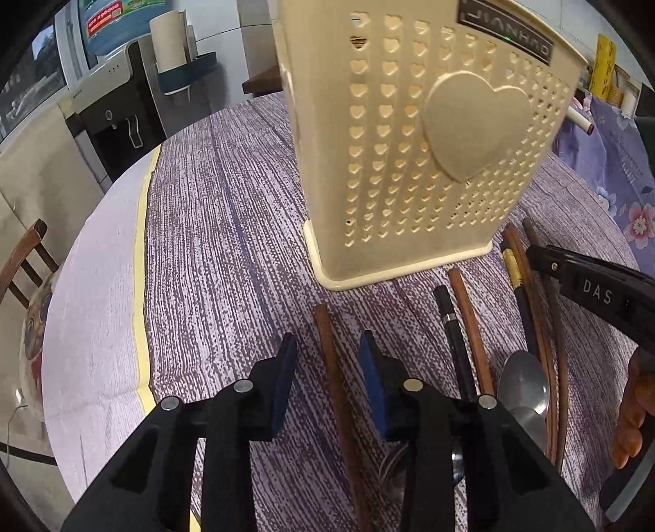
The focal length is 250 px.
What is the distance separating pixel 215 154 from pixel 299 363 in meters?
0.247

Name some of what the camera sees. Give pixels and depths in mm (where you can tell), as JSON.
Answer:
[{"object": "chair", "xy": [24, 262]}, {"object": "black chopstick", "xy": [450, 327], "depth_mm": 125}, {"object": "cream perforated utensil holder", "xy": [409, 163], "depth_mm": 83}]

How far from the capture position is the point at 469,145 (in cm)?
7.7

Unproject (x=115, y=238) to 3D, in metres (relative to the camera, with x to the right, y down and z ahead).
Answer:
(-0.210, -0.036, 0.180)

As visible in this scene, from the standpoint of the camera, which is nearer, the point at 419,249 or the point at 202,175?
the point at 419,249

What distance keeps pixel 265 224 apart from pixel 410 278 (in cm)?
10.8

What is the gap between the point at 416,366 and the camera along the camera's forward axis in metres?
0.118

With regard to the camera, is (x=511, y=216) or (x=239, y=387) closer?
(x=239, y=387)

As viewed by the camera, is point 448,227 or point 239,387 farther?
point 448,227

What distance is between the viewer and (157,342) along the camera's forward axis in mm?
128

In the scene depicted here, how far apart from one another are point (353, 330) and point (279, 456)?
7.7 centimetres

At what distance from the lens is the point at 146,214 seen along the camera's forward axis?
0.193 metres

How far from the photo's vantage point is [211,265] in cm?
15.7

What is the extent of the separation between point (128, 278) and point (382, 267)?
0.191m

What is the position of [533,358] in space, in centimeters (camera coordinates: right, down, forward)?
(10.9, 4.4, 9.4)

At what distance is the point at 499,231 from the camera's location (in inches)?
6.58

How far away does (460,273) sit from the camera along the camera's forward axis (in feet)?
0.483

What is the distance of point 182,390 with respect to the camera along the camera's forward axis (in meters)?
0.112
